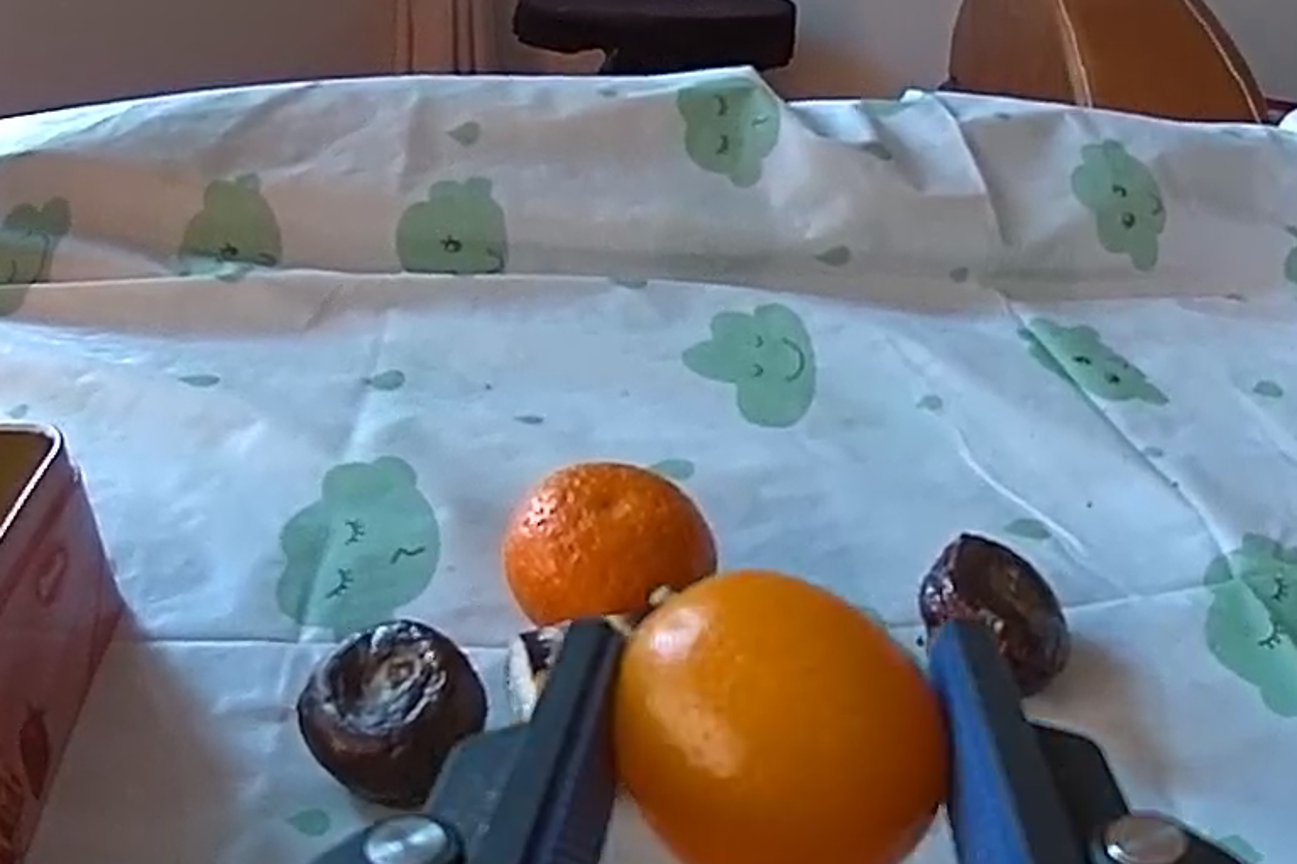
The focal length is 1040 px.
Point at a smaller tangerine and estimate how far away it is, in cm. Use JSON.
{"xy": [607, 541], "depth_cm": 21.4}
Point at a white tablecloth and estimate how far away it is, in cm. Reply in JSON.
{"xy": [638, 344], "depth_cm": 35.0}
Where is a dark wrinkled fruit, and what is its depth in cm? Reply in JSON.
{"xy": [386, 710], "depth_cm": 17.7}
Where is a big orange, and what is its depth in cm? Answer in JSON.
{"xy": [775, 734], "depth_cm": 9.8}
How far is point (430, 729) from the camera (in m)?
0.18
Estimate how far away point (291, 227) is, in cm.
36.9
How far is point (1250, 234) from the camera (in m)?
0.46
